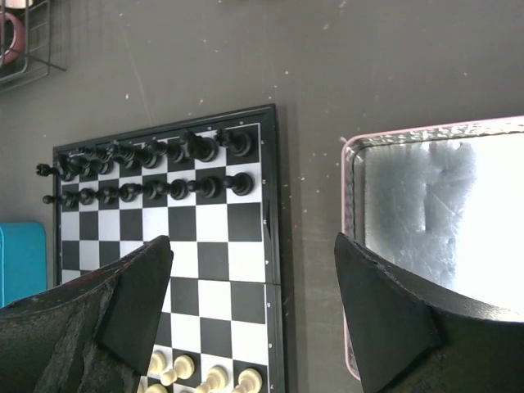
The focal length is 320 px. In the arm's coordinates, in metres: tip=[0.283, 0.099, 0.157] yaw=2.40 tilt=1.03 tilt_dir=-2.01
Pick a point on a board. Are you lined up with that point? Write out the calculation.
Board: at (221, 318)
Spot straight below the gripper: (330, 235)
Gap right in the image ≈ -0.098 m
Gap up in the image ≈ -0.079 m
Image right, in the arm's axes = (cos(yaw), sin(yaw)) = (cos(2.40), sin(2.40)) = (-0.737, 0.675)
Image up, in the arm's axes = (-sin(yaw), cos(yaw)) = (-0.675, -0.737)
Move = gap right × image right + gap up × image up = -0.098 × (-0.737, 0.675) + (-0.079) × (-0.675, -0.737) = (0.126, -0.008) m
Goal = tip + move = (0.283, 0.099) + (0.126, -0.008) = (0.409, 0.091) m
Length of the move = √(0.126² + (-0.008)²) = 0.126 m
Lined up (within 0.02 m)? 0.126 ≥ 0.02, so no
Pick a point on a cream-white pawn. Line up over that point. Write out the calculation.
Cream-white pawn: at (182, 370)
Spot straight below the gripper: (330, 235)
Gap right in the image ≈ -0.136 m
Gap up in the image ≈ -0.130 m
Image right, in the arm's axes = (cos(yaw), sin(yaw)) = (cos(2.40), sin(2.40)) = (-0.737, 0.675)
Image up, in the arm's axes = (-sin(yaw), cos(yaw)) = (-0.675, -0.737)
Move = gap right × image right + gap up × image up = -0.136 × (-0.737, 0.675) + (-0.130) × (-0.675, -0.737) = (0.188, 0.004) m
Goal = tip + move = (0.283, 0.099) + (0.188, 0.004) = (0.471, 0.103) m
Length of the move = √(0.188² + 0.004²) = 0.188 m
Lined up to begin with (within 0.02 m)? 0.188 ≥ 0.02, so no
